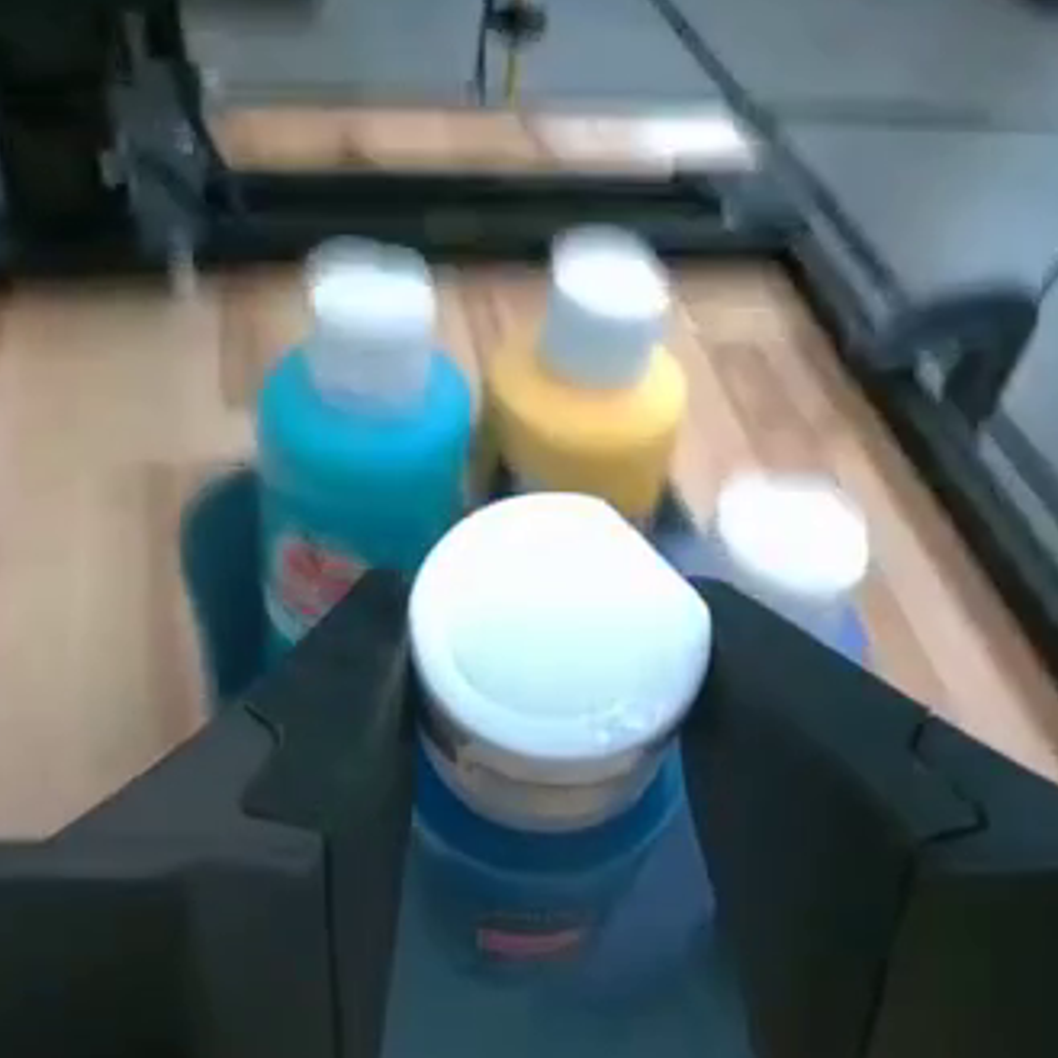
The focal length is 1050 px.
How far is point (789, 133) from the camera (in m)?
2.699
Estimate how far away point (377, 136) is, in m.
0.615
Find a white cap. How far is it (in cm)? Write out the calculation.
Position in the image: (557, 615)
Opposite edges: (434, 549), (655, 769)
Size in the image = sqrt((655 - 434)**2 + (769 - 549)**2) = 312 px
True size ~ 2.7 cm
Depth = focal length * true size / size in the image = 1050 * 2.7 / 312 = 9.1 cm
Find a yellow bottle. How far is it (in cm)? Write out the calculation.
Position in the image: (586, 393)
Opposite edges: (504, 342), (687, 392)
Size in the image = sqrt((687 - 504)**2 + (392 - 342)**2) = 190 px
True size ~ 4.5 cm
Depth = focal length * true size / size in the image = 1050 * 4.5 / 190 = 24.9 cm
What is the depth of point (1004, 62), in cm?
322.8
